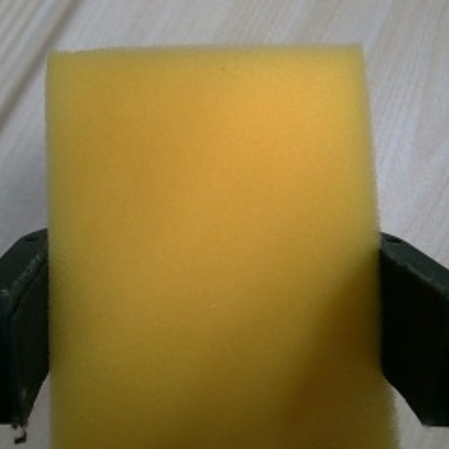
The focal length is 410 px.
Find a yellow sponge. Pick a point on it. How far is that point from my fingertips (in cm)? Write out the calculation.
Where the fingertips would meet: at (205, 251), depth ≈ 11.4 cm
Yellow sponge: at (208, 253), depth ≈ 7.8 cm
Forward = object depth - fingertip depth = 7.8 - 11.4 = -3.6 cm
Right of the fingertips ≈ -0.2 cm
Down from the fingertips ≈ -0.2 cm
Total distance = sqrt(forward^2 + right^2 + down^2) = sqrt((-3.6)^2 + (-0.2)^2 + (-0.2)^2) = 3.6 cm
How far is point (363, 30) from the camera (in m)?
0.167
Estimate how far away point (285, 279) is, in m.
0.079
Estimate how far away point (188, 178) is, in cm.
7.8
